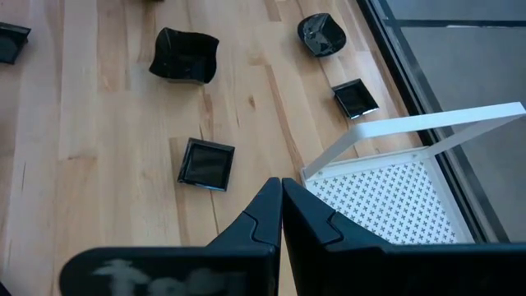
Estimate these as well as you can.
[request] Planning a pinch grasp on the small square black plate at [209, 156]: how wide is it?
a. 4 cm b. 6 cm
[reply] b. 6 cm
